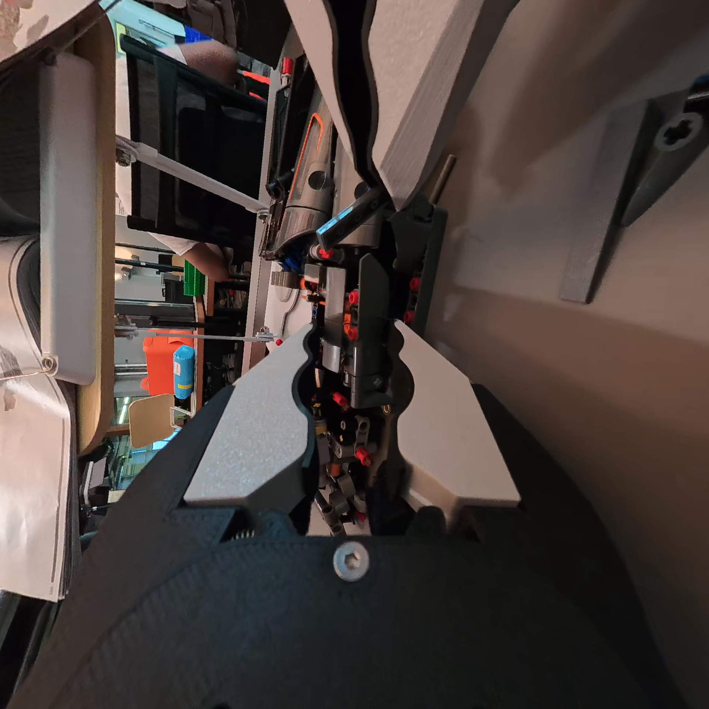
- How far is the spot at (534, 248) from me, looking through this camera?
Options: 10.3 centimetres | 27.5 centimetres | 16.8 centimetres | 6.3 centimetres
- 10.3 centimetres
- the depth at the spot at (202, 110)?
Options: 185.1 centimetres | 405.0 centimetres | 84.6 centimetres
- 84.6 centimetres
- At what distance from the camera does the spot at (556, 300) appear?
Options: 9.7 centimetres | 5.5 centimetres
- 9.7 centimetres
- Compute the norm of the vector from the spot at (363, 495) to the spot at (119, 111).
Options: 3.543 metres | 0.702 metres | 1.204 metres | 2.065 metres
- 1.204 metres
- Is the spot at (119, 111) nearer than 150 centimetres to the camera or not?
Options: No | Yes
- Yes
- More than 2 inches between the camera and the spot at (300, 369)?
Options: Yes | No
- Yes
